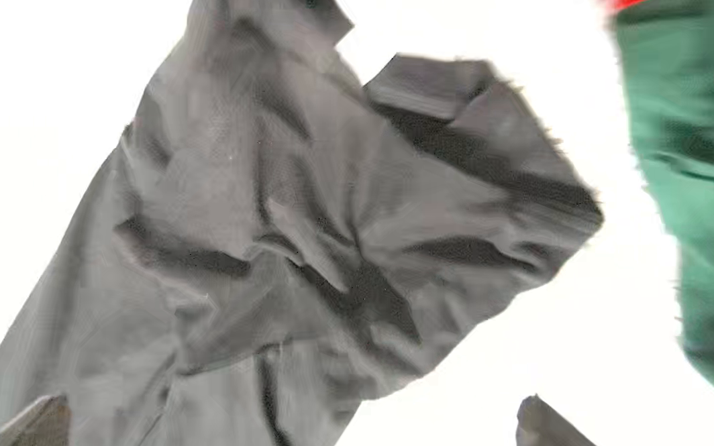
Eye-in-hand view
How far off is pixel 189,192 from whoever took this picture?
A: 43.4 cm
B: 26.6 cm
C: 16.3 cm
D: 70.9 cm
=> B
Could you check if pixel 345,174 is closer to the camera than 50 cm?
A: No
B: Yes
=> B
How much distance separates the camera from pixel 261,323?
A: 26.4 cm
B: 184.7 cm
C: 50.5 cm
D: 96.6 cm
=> A
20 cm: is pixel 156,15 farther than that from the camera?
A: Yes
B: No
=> A
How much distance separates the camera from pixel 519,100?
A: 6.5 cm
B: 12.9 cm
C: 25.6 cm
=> C
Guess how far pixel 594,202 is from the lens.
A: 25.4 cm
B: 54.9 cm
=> A
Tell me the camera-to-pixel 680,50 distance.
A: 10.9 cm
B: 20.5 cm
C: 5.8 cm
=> B
